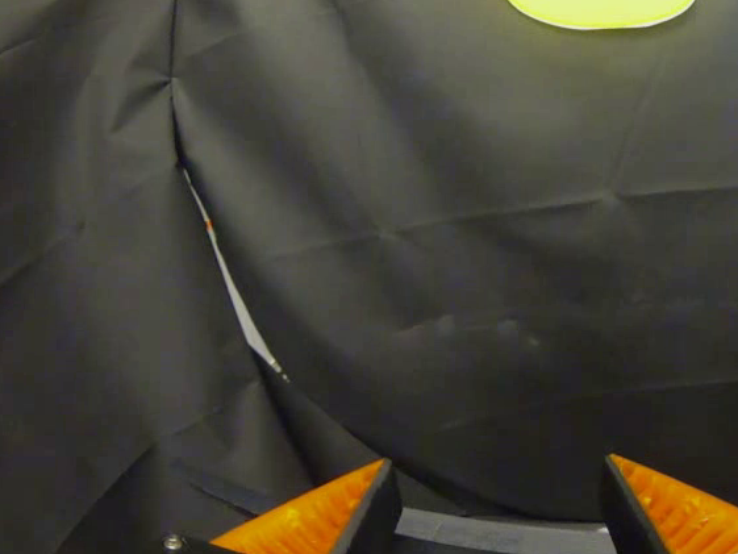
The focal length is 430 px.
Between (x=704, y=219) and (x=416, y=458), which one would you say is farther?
(x=416, y=458)

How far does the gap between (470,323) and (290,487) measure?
44.3 centimetres

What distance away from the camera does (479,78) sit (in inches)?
20.14

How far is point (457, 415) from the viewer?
2.300ft

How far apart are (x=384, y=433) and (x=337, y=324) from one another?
10.34 inches

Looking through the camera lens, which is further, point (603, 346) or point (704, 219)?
point (603, 346)

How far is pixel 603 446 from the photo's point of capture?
2.133 feet

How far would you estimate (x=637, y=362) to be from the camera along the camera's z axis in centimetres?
57.9

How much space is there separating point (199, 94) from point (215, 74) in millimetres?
39

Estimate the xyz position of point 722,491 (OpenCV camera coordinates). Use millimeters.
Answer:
(721, 554, 586)

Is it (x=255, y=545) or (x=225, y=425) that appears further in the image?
(x=225, y=425)

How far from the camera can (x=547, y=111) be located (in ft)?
1.648

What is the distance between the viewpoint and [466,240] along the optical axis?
1.974 ft

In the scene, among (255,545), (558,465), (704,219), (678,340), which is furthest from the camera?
(558,465)

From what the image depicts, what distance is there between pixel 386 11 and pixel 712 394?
0.876m

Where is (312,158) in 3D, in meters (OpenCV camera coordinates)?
(-0.087, -0.186, 0.585)

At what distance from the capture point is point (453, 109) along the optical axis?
537mm

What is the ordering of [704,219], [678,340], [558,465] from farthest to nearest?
[558,465]
[678,340]
[704,219]

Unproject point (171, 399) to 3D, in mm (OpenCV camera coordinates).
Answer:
(-308, 193, 573)

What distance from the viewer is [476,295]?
2.057 ft

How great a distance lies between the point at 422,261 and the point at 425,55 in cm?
33.6

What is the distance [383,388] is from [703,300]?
545mm

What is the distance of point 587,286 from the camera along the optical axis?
57.4cm
